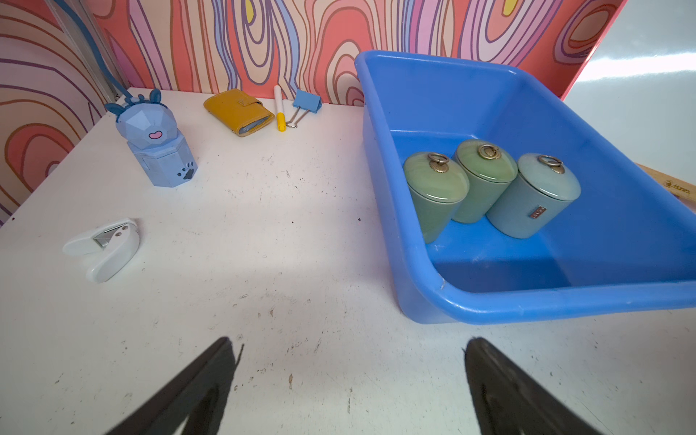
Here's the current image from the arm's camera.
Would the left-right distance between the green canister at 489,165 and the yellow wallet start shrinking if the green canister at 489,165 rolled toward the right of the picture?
no
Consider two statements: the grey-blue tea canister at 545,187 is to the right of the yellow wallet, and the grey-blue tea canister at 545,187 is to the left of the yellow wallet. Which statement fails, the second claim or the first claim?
the second claim
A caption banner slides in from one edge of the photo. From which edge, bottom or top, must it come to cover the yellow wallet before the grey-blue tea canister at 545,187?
top
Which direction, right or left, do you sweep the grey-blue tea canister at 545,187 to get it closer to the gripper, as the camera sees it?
left
